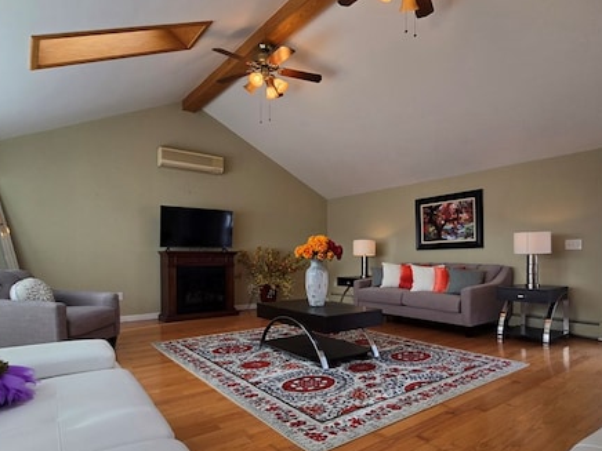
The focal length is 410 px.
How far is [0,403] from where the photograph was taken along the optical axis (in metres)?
1.47

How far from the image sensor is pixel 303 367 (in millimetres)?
3303

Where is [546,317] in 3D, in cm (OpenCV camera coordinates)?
(268, 101, 431)

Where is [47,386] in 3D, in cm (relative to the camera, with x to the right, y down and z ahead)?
(-99, 64, 172)

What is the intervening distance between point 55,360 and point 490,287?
14.0 feet

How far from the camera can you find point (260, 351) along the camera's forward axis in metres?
3.91

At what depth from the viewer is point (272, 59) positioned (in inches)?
171

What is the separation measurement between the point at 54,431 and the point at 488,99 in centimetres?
436

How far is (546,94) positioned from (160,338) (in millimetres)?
4720

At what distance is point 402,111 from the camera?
4818mm

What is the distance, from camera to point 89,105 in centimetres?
515

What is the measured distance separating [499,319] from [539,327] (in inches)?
20.5

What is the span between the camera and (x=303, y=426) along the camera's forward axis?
2.25 metres

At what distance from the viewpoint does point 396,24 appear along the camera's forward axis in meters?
3.65

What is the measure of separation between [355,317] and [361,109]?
2.82m

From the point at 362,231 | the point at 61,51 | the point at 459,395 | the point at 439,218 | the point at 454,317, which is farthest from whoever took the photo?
the point at 362,231

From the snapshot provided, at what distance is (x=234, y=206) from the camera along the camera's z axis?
6883 mm

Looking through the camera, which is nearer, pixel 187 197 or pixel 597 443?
pixel 597 443

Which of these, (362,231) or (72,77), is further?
(362,231)

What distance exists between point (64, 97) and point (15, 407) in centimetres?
397

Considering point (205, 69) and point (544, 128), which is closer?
point (544, 128)

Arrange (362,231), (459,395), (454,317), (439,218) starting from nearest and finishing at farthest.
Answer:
1. (459,395)
2. (454,317)
3. (439,218)
4. (362,231)

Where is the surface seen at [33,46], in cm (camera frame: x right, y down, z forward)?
(-194, -131, 318)
